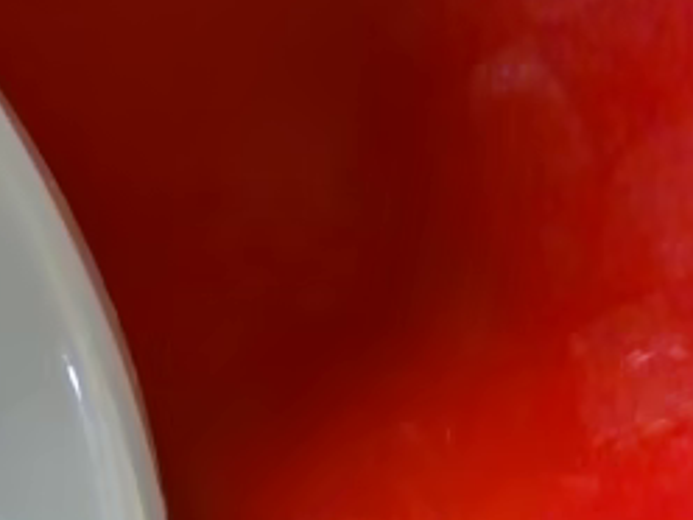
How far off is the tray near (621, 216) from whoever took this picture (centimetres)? Approx. 9.0 cm
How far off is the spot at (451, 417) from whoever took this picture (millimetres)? Approx. 96 mm
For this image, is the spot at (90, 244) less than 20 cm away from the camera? Yes
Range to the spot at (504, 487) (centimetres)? Approx. 9.7 cm
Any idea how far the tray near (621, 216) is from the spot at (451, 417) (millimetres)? Approx. 25 mm
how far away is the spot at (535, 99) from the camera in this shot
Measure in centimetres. Approx. 8.9 cm
